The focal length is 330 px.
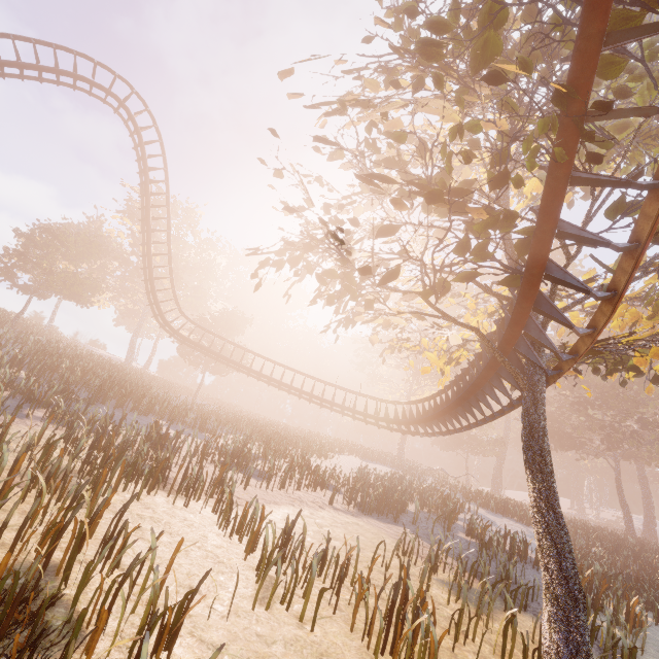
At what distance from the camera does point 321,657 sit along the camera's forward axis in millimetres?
5160

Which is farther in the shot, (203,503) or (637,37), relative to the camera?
(203,503)

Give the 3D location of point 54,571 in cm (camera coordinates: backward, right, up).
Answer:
(-511, -427, -376)

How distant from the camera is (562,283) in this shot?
6.39 metres

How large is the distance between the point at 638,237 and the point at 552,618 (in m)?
7.13

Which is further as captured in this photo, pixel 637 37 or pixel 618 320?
pixel 618 320

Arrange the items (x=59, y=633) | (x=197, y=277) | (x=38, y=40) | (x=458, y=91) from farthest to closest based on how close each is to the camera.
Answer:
(x=197, y=277)
(x=38, y=40)
(x=458, y=91)
(x=59, y=633)

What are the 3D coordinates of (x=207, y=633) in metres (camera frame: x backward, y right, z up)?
(-4.89, -1.81, -4.51)

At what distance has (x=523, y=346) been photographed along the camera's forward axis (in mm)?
8672

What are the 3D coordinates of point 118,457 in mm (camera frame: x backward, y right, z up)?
(-9289, -5936, -3614)

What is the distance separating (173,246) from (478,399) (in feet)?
146

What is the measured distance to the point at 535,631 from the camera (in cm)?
830

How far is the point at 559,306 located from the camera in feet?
46.7

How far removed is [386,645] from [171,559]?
394cm

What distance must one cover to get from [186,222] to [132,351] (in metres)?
19.6

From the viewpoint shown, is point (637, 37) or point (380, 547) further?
point (380, 547)

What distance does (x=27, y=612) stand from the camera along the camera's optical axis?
12.7ft

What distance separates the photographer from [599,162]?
536 cm

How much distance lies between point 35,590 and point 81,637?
33.0 inches

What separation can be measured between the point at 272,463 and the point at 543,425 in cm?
1032

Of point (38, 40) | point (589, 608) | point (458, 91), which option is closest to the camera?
point (458, 91)

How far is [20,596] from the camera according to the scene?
12.1 ft

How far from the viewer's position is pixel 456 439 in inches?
1854
